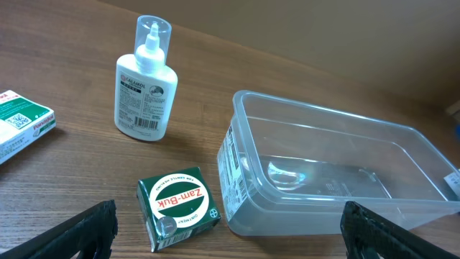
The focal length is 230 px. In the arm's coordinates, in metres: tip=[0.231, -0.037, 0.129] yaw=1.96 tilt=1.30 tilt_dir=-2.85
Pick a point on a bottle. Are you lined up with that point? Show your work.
Bottle: at (146, 81)
Going straight down, the gripper lands: below the image
Error right in the image ≈ -0.067 m
Error up in the image ≈ 0.150 m
Image right, in the arm's axes = (cos(yaw), sin(yaw)) = (cos(1.96), sin(1.96)) = (-0.379, 0.925)
Image up, in the arm's axes = (-sin(yaw), cos(yaw)) = (-0.925, -0.379)
Move = error right × image right + error up × image up = -0.067 × (-0.379, 0.925) + 0.150 × (-0.925, -0.379) = (-0.113, -0.119) m
Goal = tip + move = (0.231, -0.037) + (-0.113, -0.119) = (0.118, -0.156) m
Distance to move = √((-0.113)² + (-0.119)²) = 0.164 m
Lined up (within 0.02 m)? 0.164 ≥ 0.02, so no
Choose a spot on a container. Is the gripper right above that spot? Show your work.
Container: at (310, 157)
Going straight down, the gripper lands: below the image
Error right in the image ≈ 0.180 m
Error up in the image ≈ 0.190 m
Image right, in the arm's axes = (cos(yaw), sin(yaw)) = (cos(1.96), sin(1.96)) = (-0.379, 0.925)
Image up, in the arm's axes = (-sin(yaw), cos(yaw)) = (-0.925, -0.379)
Move = error right × image right + error up × image up = 0.180 × (-0.379, 0.925) + 0.190 × (-0.925, -0.379) = (-0.244, 0.094) m
Goal = tip + move = (0.231, -0.037) + (-0.244, 0.094) = (-0.013, 0.057) m
Distance to move = √((-0.244)² + 0.094²) = 0.261 m
Lined up (within 0.02 m)? 0.261 ≥ 0.02, so no
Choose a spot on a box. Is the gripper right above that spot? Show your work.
Box: at (180, 209)
Going straight down, the gripper lands: below the image
Error right in the image ≈ -0.005 m
Error up in the image ≈ 0.058 m
Image right, in the arm's axes = (cos(yaw), sin(yaw)) = (cos(1.96), sin(1.96)) = (-0.379, 0.925)
Image up, in the arm's axes = (-sin(yaw), cos(yaw)) = (-0.925, -0.379)
Move = error right × image right + error up × image up = -0.005 × (-0.379, 0.925) + 0.058 × (-0.925, -0.379) = (-0.052, -0.027) m
Goal = tip + move = (0.231, -0.037) + (-0.052, -0.027) = (0.179, -0.064) m
Distance to move = √((-0.052)² + (-0.027)²) = 0.059 m
Lined up (within 0.02 m)? 0.059 ≥ 0.02, so no
